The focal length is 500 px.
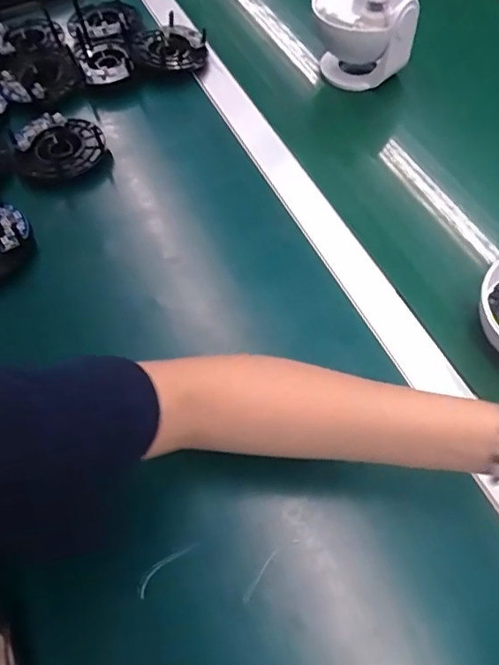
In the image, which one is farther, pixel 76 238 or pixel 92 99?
pixel 92 99

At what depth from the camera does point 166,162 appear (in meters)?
0.562

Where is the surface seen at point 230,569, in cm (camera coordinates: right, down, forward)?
(-1.3, 16.6, 34.9)

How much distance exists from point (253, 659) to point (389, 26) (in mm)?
607

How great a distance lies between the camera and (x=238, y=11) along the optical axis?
76.3 centimetres

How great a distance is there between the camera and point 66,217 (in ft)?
1.759

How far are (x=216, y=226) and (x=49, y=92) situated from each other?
1.058 ft

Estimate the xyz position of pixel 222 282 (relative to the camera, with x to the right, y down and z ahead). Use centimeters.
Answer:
(-2.5, -4.6, 46.9)

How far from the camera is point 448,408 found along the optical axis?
28.5 centimetres

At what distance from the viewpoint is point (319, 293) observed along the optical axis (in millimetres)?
451

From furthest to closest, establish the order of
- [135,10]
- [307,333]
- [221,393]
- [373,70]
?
[135,10]
[373,70]
[307,333]
[221,393]

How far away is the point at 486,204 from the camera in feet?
2.681

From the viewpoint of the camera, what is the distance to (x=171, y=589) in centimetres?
34.6

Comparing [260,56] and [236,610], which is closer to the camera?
[236,610]

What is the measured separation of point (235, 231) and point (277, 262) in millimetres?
55

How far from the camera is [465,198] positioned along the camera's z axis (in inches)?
31.58

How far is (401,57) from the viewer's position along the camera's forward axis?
58.7 centimetres

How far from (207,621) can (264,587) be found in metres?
0.045

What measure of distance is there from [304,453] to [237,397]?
0.059m

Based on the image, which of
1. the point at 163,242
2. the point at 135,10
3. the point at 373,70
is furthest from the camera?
the point at 135,10

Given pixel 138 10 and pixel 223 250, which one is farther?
pixel 138 10

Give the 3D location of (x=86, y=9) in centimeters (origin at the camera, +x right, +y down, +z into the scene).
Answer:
(-23.2, -46.0, 72.6)

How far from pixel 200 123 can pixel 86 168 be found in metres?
0.136
